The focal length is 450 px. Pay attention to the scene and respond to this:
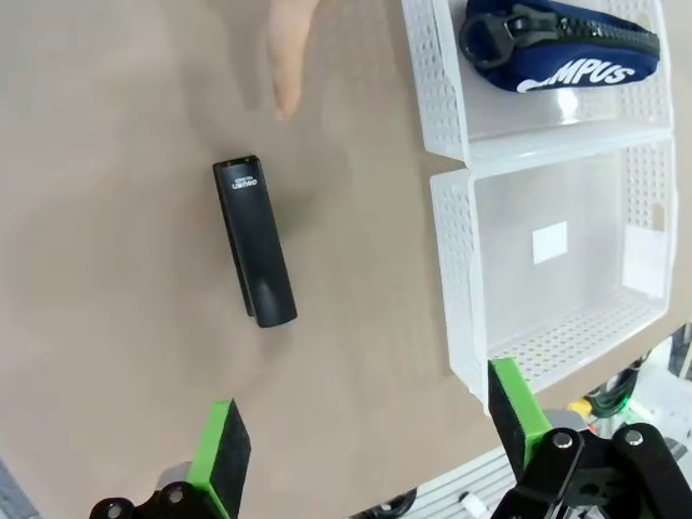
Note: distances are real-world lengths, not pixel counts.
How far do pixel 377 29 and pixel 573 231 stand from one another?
0.295m

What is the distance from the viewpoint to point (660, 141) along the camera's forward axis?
39.5 centimetres

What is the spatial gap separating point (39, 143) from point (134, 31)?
103 mm

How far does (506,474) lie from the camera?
2.348 feet

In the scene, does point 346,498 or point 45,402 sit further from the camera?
point 346,498

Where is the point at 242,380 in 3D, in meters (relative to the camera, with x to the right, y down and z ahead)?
(-0.086, 0.100, 0.360)

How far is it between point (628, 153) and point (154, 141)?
1.583 ft

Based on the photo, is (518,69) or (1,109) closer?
(1,109)

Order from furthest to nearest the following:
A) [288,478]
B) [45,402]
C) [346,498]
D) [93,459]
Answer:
[346,498] → [288,478] → [93,459] → [45,402]

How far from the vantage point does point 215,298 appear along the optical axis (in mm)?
336

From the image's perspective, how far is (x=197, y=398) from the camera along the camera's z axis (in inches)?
13.74

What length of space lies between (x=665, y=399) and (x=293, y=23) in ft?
2.901

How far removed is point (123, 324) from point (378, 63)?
0.283m

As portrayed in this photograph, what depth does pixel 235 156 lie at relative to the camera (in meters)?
0.317

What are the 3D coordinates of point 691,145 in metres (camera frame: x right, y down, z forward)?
(0.504, -0.166, 0.512)

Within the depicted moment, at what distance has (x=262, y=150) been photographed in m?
0.322

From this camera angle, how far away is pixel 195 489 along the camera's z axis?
0.335 ft

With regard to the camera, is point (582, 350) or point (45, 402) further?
point (582, 350)

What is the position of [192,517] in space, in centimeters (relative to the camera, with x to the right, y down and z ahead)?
(-3.7, 6.2, 9.3)

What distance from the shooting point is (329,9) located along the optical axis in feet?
1.021

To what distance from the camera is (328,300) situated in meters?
0.369

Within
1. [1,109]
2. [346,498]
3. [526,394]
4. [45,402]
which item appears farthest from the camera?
[346,498]

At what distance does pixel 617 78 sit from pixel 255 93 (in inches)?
13.77
